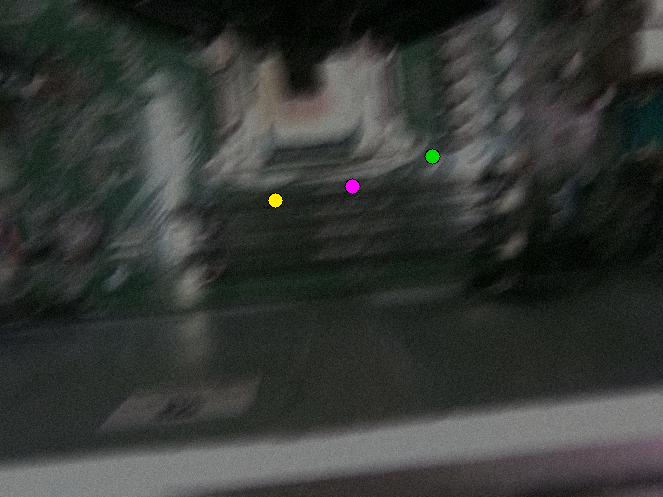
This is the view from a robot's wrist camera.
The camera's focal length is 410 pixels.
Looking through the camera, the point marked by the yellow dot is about 19.3 centimeters away.
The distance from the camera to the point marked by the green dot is 19.4 centimeters.
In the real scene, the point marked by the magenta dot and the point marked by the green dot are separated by 4.0 centimeters, point to point.
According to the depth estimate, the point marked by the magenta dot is 19.4 centimeters from the camera.
